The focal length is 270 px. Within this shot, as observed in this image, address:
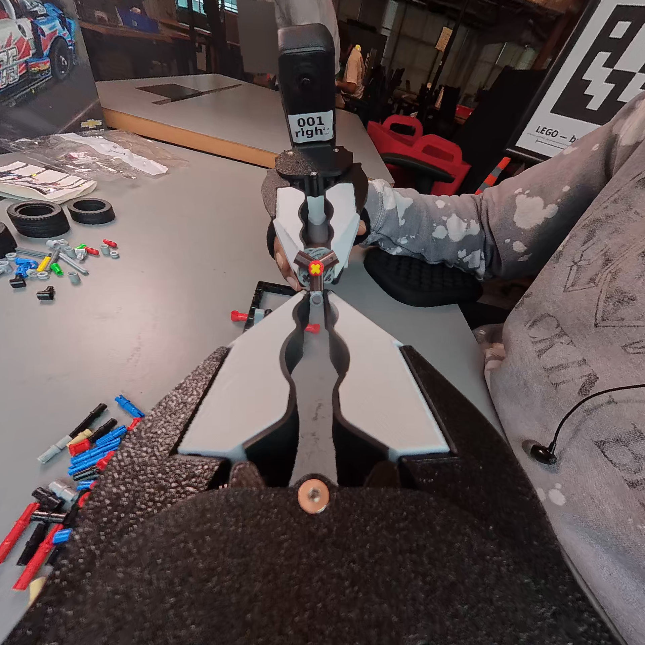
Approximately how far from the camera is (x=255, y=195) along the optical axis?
19.24 inches

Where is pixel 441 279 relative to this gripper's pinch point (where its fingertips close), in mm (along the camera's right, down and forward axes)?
(163, -44, 219)

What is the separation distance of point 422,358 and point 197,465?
2.84 inches

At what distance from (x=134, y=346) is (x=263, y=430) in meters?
0.21

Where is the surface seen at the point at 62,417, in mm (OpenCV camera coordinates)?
(-167, 61, 175)

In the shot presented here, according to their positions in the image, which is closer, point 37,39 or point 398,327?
point 398,327

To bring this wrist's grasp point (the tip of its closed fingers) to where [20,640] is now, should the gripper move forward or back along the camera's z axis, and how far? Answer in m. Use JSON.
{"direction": "back", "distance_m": 0.113}

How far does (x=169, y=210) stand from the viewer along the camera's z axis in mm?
387

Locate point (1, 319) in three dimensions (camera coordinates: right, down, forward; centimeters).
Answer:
(-25.3, -0.2, 21.3)

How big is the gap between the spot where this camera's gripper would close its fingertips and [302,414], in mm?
107

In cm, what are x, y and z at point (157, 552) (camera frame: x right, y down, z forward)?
(-2.7, 3.8, 4.4)

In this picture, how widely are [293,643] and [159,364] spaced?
0.720 ft

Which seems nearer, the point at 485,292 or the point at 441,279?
the point at 441,279

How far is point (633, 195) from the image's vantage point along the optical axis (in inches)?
8.48

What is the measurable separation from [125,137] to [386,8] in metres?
6.58

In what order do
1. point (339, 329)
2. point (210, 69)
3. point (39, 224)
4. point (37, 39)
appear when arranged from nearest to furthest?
point (339, 329) → point (39, 224) → point (37, 39) → point (210, 69)

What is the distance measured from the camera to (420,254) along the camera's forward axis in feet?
1.29

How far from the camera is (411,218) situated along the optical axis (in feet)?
1.16

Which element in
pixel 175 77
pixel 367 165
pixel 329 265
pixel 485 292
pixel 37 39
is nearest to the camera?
pixel 329 265

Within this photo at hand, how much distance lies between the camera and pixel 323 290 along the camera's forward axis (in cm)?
14.1

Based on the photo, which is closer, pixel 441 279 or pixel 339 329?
pixel 339 329

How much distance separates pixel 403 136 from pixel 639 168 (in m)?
1.19

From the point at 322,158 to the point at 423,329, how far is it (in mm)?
213

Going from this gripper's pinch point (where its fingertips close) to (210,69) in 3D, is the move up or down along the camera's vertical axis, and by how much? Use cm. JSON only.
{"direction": "up", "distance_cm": 333.2}

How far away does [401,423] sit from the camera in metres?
0.07

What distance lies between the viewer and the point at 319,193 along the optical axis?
25.3cm

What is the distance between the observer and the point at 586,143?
0.28 metres
